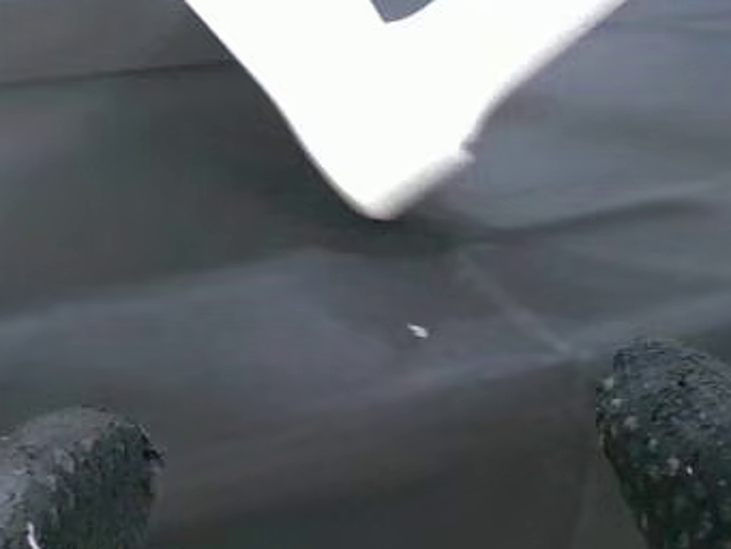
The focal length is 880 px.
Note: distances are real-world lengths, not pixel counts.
The distance from the spot at 108,440 to the spot at 500,425 is 0.163 m.
The distance from the spot at 168,344 to the spot at 401,453 is 0.073 m.
The distance from the spot at 712,181 to the spot at 48,354 is 0.258 m.
